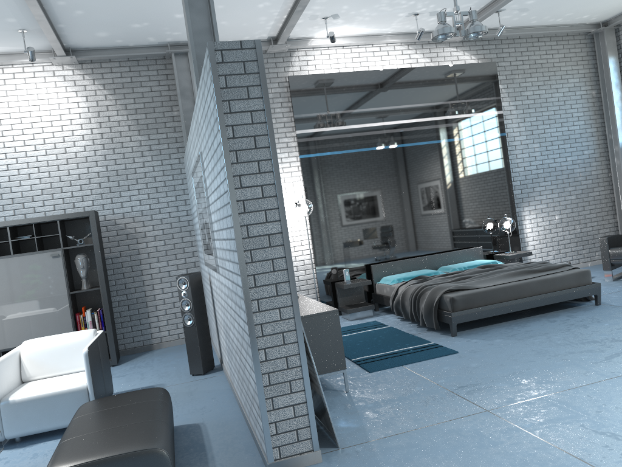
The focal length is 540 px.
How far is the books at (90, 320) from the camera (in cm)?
662.4
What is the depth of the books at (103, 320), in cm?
666.4
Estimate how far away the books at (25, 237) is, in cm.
647.2
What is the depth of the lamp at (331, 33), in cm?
703.8
